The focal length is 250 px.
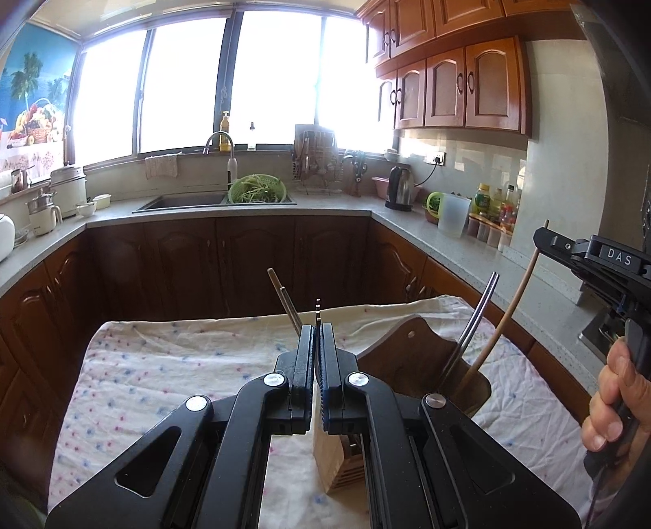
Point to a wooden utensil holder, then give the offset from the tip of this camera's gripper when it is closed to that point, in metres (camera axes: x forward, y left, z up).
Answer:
(411, 361), offset (0.060, -0.083, -0.045)

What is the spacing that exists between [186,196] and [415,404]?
1553mm

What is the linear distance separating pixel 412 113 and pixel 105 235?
5.537ft

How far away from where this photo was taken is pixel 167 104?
1270mm

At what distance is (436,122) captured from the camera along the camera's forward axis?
94.5 cm

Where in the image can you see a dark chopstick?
(284,301)

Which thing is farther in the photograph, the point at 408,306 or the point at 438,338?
the point at 408,306

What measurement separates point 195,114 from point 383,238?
1.485 metres

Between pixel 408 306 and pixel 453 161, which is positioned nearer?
pixel 408 306

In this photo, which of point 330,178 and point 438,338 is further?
point 330,178

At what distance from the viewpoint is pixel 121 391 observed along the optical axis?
0.249 meters

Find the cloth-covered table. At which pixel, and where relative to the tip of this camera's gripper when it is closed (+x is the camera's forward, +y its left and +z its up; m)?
[171, 366], offset (0.185, 0.215, -0.116)

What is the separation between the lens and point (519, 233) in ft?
2.178

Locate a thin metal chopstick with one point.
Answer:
(317, 305)

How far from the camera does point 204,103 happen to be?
1.346 metres

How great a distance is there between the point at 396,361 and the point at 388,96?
5.422ft

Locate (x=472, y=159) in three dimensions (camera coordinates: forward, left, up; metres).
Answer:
(1.062, -0.856, 0.576)

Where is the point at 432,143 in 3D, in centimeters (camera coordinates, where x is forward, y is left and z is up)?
(136.6, -77.7, 80.7)

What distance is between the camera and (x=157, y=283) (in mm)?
1048

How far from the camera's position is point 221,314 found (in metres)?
1.199

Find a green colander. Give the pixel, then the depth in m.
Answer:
(256, 191), 1.239 m

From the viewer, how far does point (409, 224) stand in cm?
96.5
